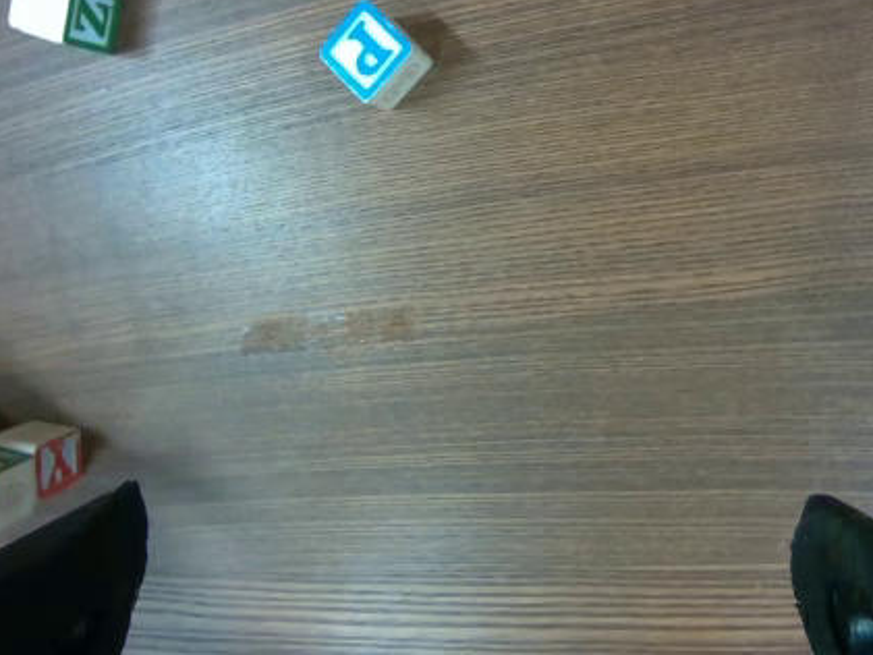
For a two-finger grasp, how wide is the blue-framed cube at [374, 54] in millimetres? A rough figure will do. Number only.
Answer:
36
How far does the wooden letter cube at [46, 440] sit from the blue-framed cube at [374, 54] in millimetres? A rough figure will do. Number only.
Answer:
258
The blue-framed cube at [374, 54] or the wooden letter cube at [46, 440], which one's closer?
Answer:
blue-framed cube
